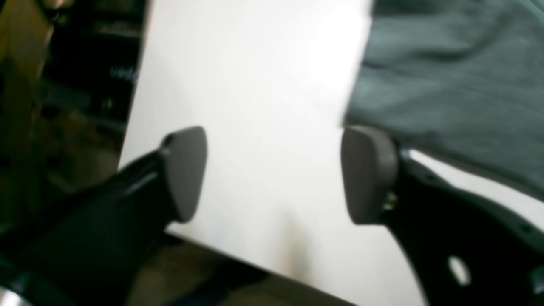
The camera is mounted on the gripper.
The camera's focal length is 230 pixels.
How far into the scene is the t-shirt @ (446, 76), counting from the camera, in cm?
18.6 cm

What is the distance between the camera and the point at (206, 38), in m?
0.234 m

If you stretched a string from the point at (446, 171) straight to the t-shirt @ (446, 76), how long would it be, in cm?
7.7 cm

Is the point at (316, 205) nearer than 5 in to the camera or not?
nope

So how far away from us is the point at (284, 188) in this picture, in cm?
21.1 cm

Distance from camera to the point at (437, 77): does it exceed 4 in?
yep

